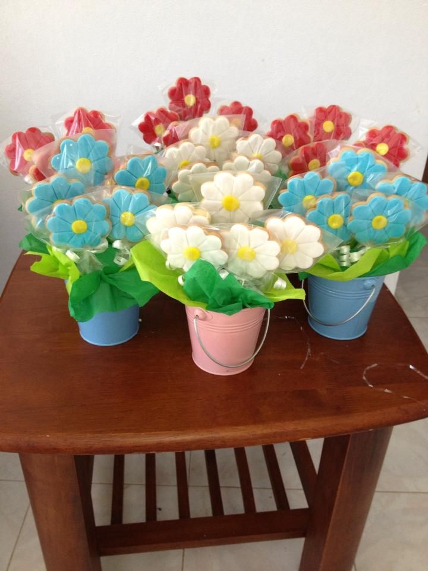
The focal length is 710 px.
> How far into the scene is the red flower cookie near column 387, row 143, counting from the camera? Give it in cm. Answer in JSON.
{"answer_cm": 90.9}
> How far into the scene is the flower-shaped cookie near column 379, row 219, counting from the camera? Give it in cm. Answer in JSON.
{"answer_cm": 79.8}
> How far into the scene is the blue flower cookie near column 78, row 223, counting from the camera? Give it in cm. Answer in JSON.
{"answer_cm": 76.1}
> How far into the scene is the white flower cookie near column 192, row 247, counting from the camera? Give it in cm. Answer in JSON.
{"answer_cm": 73.2}
> How far into the scene is the pink metal bucket near column 225, row 339, counting from the camera? Give it in cm. Answer in JSON.
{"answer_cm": 80.3}
> How far into the scene is the blue metal bucket near column 342, row 306, counting from the camera? Give it in cm. Answer in JSON.
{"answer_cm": 86.0}
